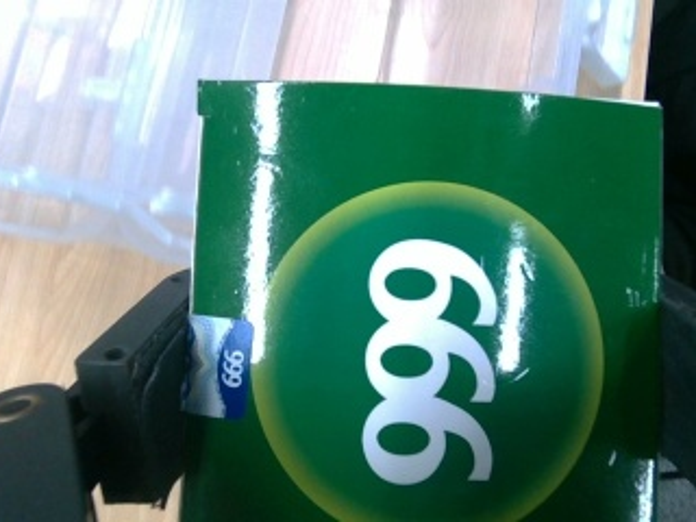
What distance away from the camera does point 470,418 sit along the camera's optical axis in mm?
74

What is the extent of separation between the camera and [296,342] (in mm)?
75

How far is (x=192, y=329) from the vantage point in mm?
77

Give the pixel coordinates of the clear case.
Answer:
[31, 120]

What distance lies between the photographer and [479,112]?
74 millimetres

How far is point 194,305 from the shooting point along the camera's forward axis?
77 mm

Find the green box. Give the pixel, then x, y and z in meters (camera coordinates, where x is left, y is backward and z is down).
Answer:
[433, 327], at (-0.014, -0.074, 0.010)

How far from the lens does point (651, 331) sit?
2.91 inches

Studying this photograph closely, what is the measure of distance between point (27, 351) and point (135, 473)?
1.005ft

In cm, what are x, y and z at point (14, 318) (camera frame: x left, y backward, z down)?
(22.3, -32.0, 3.9)

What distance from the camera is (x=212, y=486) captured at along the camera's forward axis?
0.253 feet

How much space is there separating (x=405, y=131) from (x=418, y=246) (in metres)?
0.02

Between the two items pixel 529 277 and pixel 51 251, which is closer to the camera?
pixel 529 277

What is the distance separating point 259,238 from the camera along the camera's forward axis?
0.248ft

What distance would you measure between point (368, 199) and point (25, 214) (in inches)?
13.53

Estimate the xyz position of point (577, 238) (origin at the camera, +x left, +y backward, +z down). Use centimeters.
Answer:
(-3.7, -7.4, -0.4)

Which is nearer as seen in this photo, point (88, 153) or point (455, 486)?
point (455, 486)

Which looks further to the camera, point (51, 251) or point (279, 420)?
point (51, 251)

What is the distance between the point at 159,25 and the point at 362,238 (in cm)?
34.5
